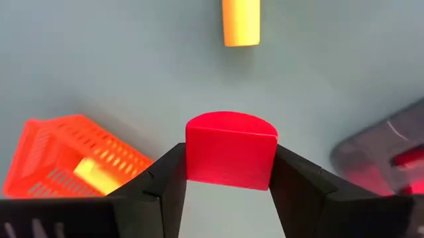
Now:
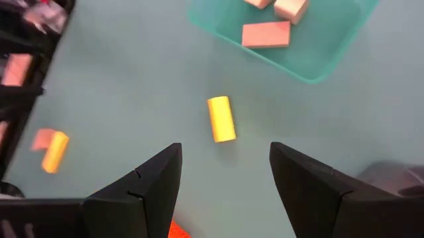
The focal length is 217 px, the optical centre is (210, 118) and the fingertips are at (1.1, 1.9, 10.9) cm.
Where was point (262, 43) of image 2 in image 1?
out of view
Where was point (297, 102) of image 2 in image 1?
out of view
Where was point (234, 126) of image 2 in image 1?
[260, 27]
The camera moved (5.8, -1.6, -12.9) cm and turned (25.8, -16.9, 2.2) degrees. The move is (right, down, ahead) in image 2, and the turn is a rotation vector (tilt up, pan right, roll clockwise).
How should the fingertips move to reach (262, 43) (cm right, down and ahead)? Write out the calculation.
Match in image 1: out of view, so can't triangulate
Depth ≈ 28.3 cm
Right of the camera = (x - centre x) * depth / focal length = (262 - 210) * 28.3 / 217 = 6.8 cm
Down from the camera = (y - centre y) * depth / focal length = (43 - 118) * 28.3 / 217 = -9.8 cm
Offset = (right, down, depth) - fingertips = (6.8, -9.8, 28.3) - (1.1, 1.9, 10.9) = (5.7, -11.7, 17.4) cm
Between the fingers? no
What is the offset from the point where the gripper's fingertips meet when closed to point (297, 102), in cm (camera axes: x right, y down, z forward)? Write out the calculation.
Match in image 1: out of view, so can't triangulate
Depth ≈ 27.9 cm
Right of the camera ≈ 11.3 cm
Down from the camera ≈ -2.2 cm
Offset = (right, down, depth) - fingertips = (11.3, -2.2, 27.9) - (1.1, 1.9, 10.9) = (10.2, -4.1, 17.0) cm
Between the fingers? no
